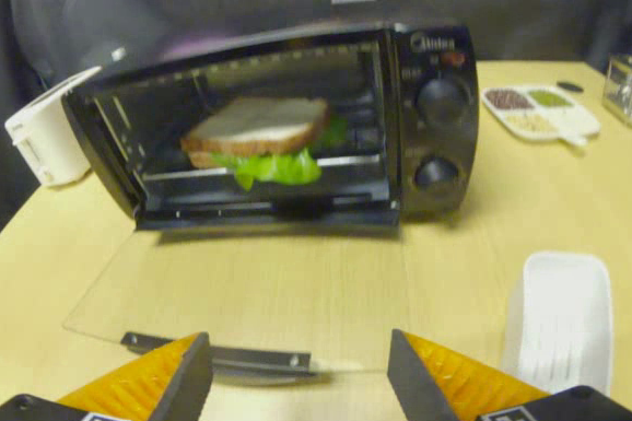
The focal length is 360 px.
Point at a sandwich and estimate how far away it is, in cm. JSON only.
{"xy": [258, 138], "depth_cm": 28.5}
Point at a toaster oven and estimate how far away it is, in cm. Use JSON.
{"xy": [375, 176], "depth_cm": 31.2}
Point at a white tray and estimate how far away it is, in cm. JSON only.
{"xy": [570, 119], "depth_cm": 40.1}
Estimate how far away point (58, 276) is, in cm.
36.3
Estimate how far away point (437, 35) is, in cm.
19.8
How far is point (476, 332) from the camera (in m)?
0.231
